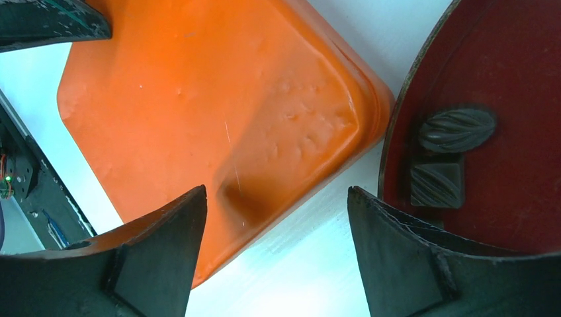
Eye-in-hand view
What is the depth gap between the gripper fingertips and the orange box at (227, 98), along the approach direction only?
(A) 0.055 meters
(B) 0.009 meters
(C) 0.016 meters
(D) 0.030 meters
D
How big is the gap between the gripper tips and the dark red plate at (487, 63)?
(A) 0.119 meters
(B) 1.077 meters
(C) 0.517 meters
(D) 0.248 meters
A
The orange box: left or right of the hand?
(A) left
(B) right
A
